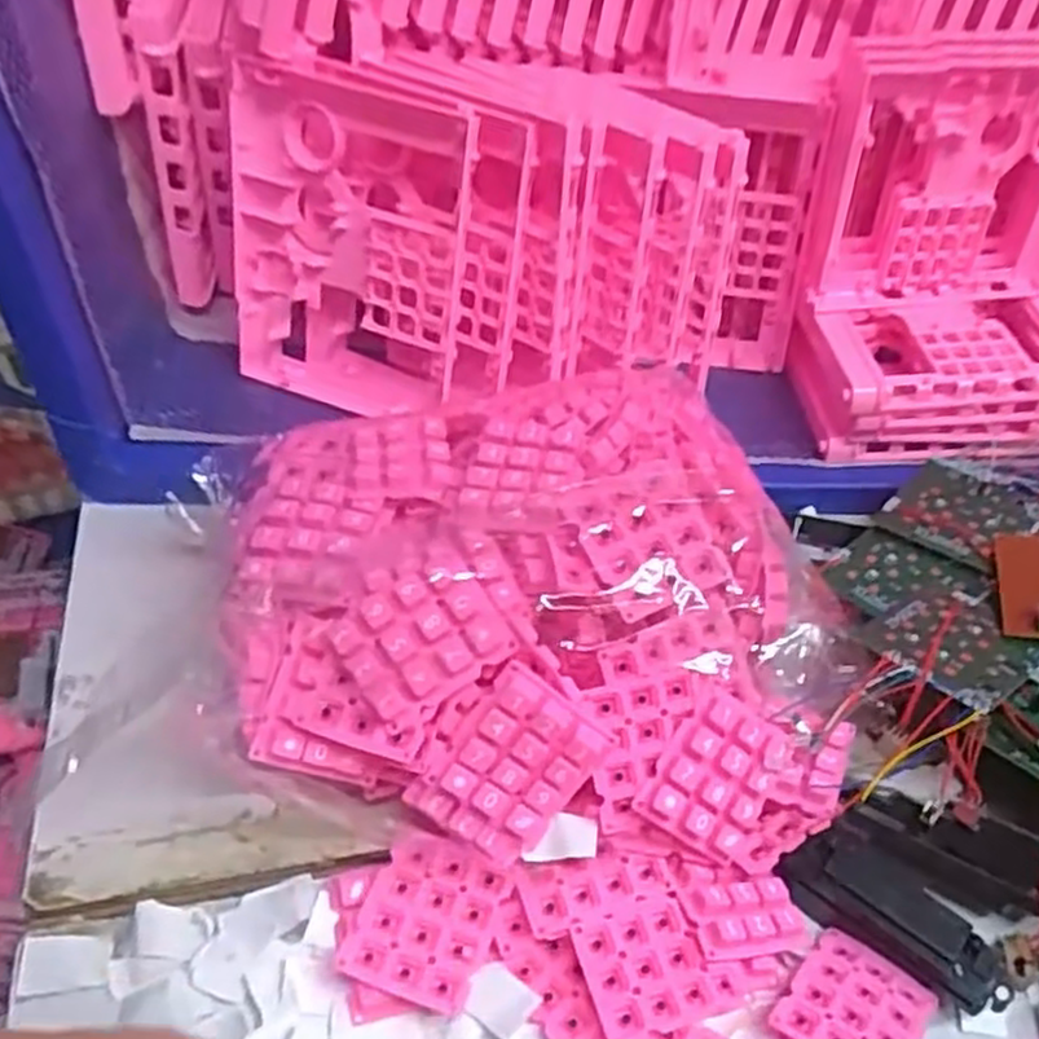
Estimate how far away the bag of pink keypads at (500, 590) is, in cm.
39.6
